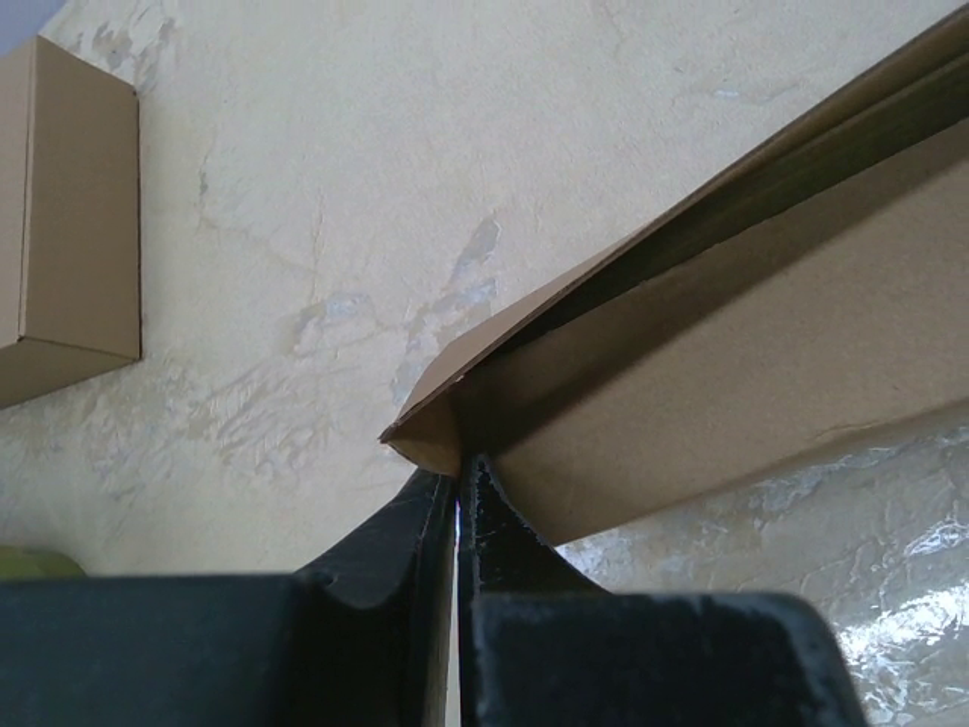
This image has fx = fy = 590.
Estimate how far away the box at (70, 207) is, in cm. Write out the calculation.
True size ≈ 19.1 cm
Edges: (70, 55), (70, 383)
Apparent size = 383 - 55 = 328 px
Depth = focal length × true size / apparent size = 590 × 19.1 / 328 = 34.4 cm
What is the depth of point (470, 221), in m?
0.27
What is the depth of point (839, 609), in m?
0.19
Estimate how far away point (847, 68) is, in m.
0.21
